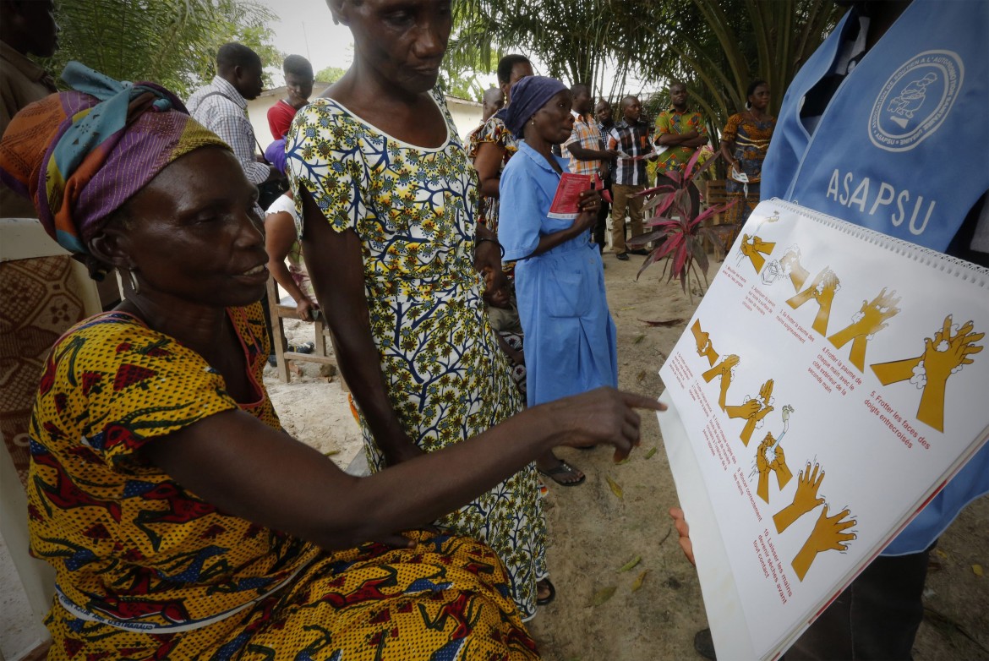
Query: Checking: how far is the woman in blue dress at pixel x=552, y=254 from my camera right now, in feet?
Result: about 8.0 feet
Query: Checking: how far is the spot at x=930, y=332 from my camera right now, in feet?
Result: about 2.6 feet
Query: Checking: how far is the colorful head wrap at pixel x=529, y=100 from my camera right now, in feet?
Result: about 7.9 feet
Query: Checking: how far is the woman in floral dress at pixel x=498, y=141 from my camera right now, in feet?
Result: about 10.3 feet
